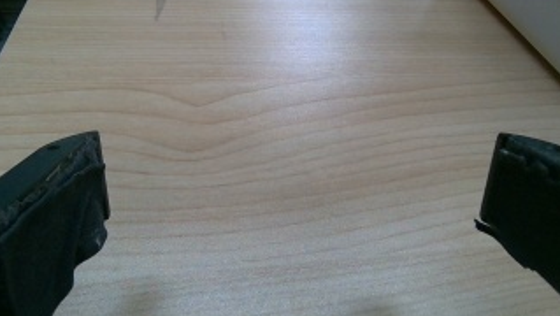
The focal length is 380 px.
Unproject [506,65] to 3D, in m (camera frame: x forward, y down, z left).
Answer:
(0.210, -0.050, -0.122)

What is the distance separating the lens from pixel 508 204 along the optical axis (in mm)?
85

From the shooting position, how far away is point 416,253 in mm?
133

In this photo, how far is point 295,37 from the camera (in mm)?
203

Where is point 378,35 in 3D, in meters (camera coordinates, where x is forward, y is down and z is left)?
(0.214, -0.069, -0.055)

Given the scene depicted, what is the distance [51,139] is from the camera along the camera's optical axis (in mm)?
141

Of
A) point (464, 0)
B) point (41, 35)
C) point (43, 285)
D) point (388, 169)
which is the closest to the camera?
point (43, 285)

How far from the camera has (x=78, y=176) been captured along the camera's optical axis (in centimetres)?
7.3

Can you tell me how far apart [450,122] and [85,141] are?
154mm

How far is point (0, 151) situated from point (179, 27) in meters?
0.105

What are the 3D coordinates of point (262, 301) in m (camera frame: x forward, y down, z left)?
(0.116, 0.043, 0.005)

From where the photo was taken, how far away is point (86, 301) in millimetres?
108

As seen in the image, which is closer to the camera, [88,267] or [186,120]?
[88,267]

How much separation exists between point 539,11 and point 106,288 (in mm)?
244

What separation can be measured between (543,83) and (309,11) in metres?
0.129

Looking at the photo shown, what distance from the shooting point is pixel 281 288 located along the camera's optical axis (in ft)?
0.391

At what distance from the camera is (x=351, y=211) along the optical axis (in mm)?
140

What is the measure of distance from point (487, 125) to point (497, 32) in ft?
0.287

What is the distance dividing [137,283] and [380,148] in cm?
10.5

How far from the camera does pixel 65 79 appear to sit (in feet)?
0.532

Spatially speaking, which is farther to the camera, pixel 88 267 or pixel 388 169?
pixel 388 169

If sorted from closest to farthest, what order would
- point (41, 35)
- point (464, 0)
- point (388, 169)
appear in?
point (388, 169) → point (41, 35) → point (464, 0)

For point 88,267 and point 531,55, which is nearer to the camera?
point 88,267
